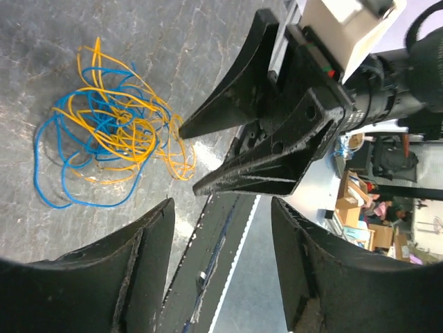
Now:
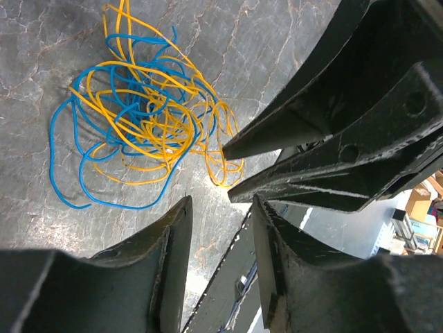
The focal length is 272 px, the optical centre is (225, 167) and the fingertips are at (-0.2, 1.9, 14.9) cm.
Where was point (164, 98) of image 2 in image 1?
[128, 116]
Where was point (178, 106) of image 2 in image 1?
[141, 121]
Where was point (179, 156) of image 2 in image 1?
[146, 157]
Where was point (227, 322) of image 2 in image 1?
[192, 315]
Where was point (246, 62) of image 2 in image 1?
[189, 89]
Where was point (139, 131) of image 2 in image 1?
[112, 140]
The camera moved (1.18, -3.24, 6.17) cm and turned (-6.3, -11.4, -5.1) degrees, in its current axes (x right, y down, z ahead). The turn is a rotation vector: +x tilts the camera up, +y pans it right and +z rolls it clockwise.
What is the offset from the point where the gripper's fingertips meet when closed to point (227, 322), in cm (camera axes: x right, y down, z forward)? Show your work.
In image 1: (192, 315)
Lens distortion: small
With the camera's turn undone = (192, 315) rotated by (6.3, 11.4, 5.1) degrees = (236, 276)
Disparity in y = 276 - 322 = -46 px
Pixels from centre = 276 - 167 = 109 px
Depth = (focal length * move down - pixels from centre * move ahead) / disparity = (272 * (-3.24) - 109 * 6.17) / (-46) = (-881.28 - 672.53) / (-46) = -1553.81 / (-46) = 33.8 cm
Right of the camera: about 0.2 cm
Down from the camera: about 19.5 cm
Offset = (right, down, depth) - fingertips = (0.2, 19.5, 33.8) - (-0.2, 1.9, 14.9) = (0.4, 17.6, 18.9) cm
If I closed now, would that point be between the fingertips? no
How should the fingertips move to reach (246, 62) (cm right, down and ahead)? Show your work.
In image 1: (189, 89)
Lens distortion: small
With the camera's turn undone = (189, 89) rotated by (6.3, 11.4, 5.1) degrees = (252, 55)
Disparity in y = 55 - 62 = -7 px, too small to triangulate
Depth by eye: about 28.7 cm
Right of the camera = (x - centre x) * depth / focal length = (246 - 225) * 28.7 / 272 = 2.2 cm
Down from the camera = (y - centre y) * depth / focal length = (62 - 167) * 28.7 / 272 = -11.1 cm
Offset = (right, down, depth) - fingertips = (2.2, -11.1, 28.7) - (-0.2, 1.9, 14.9) = (2.4, -13.0, 13.8) cm
If I closed now, would that point be between the fingertips? no
